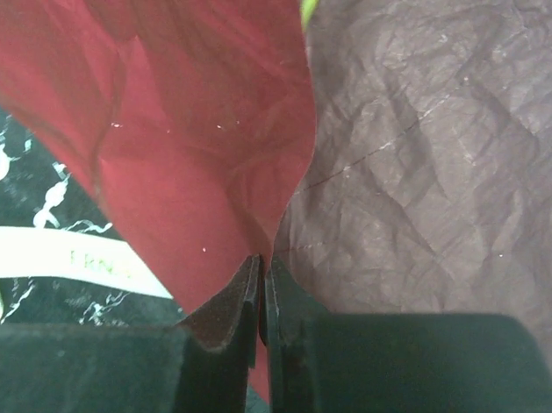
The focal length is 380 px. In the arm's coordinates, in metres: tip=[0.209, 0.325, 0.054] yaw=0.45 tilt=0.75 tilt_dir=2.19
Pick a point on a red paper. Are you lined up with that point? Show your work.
Red paper: pixel (158, 89)
Where the gripper would land if lowered vertically: (257, 244)
Offset right in the image ≈ -0.046 m
Offset up in the image ≈ 0.071 m
Image right, in the arm's axes = (cos(yaw), sin(yaw)) = (cos(0.45), sin(0.45)) = (0.900, 0.435)
Image up, in the arm's axes = (-sin(yaw), cos(yaw)) = (-0.435, 0.900)
Move = offset right × image right + offset up × image up = -0.046 × (0.900, 0.435) + 0.071 × (-0.435, 0.900) = (-0.072, 0.044) m
Target = tip + move = (0.209, 0.325) + (-0.072, 0.044) = (0.137, 0.369) m
Length of the move = √((-0.072)² + 0.044²) = 0.084 m
Lined up (within 0.02 m)? 0.084 ≥ 0.02, so no
